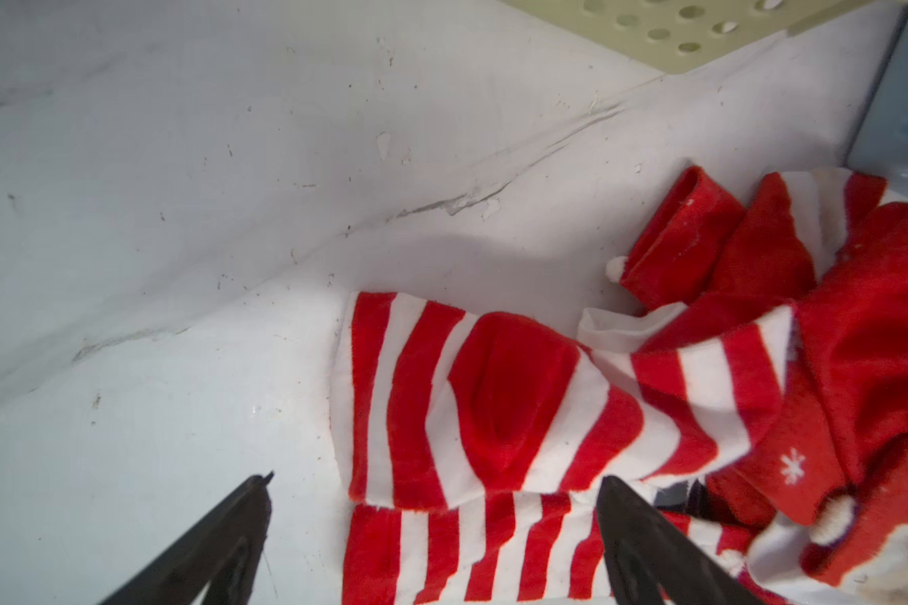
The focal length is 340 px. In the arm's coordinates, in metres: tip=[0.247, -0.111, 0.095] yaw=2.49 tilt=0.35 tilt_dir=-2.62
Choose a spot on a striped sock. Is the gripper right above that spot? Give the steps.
Striped sock: pixel (460, 552)
Spot straight below the gripper: (428, 446)
Offset right in the image ≈ 0.021 m
Offset up in the image ≈ -0.080 m
Image right, in the arm's axes = (cos(yaw), sin(yaw)) = (cos(2.49), sin(2.49)) = (-0.795, 0.606)
Image up, in the arm's axes = (-sin(yaw), cos(yaw)) = (-0.606, -0.795)
Move = offset right × image right + offset up × image up = 0.021 × (-0.795, 0.606) + (-0.080) × (-0.606, -0.795) = (0.032, 0.076) m
New position = tip + move = (0.247, -0.111) + (0.032, 0.076) = (0.279, -0.035) m
Distance to move = √(0.032² + 0.076²) = 0.082 m
Lined up (within 0.02 m)? 0.082 ≥ 0.02, so no
